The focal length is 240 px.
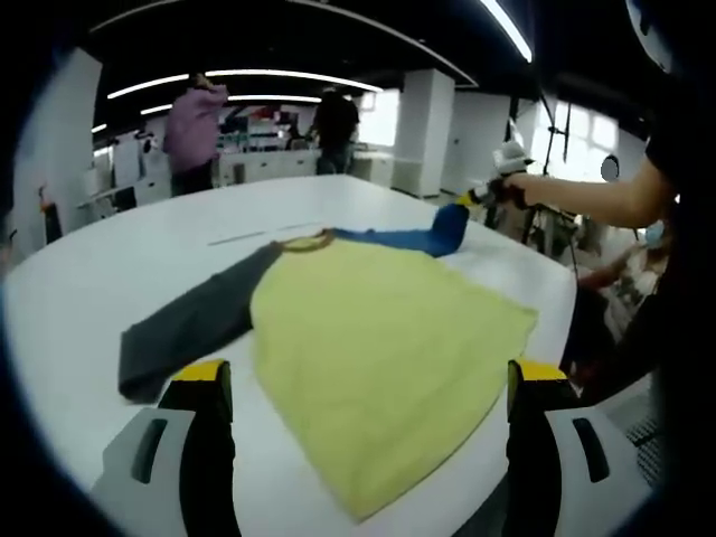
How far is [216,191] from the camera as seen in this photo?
31.37 inches

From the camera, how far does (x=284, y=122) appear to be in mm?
4477

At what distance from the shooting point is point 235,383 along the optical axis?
0.184 meters

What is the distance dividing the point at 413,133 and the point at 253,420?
4.855 m

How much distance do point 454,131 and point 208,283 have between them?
5579mm

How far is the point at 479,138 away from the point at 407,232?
493.4 centimetres

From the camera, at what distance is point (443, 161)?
14.439 ft

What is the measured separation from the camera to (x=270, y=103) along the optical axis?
4751 millimetres

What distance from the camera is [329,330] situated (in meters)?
0.264

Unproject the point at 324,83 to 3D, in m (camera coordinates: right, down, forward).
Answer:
(-1.097, -4.619, 4.755)

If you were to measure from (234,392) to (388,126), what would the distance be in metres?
5.561

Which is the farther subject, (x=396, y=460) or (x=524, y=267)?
(x=524, y=267)

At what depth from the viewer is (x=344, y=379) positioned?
0.209 m

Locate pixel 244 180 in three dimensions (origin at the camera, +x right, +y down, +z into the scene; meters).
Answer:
(-1.227, -0.820, 2.038)

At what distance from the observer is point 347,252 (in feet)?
1.419

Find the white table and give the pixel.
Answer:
(134, 280)

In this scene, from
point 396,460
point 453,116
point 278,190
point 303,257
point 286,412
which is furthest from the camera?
point 453,116

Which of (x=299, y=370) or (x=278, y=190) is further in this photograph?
(x=278, y=190)
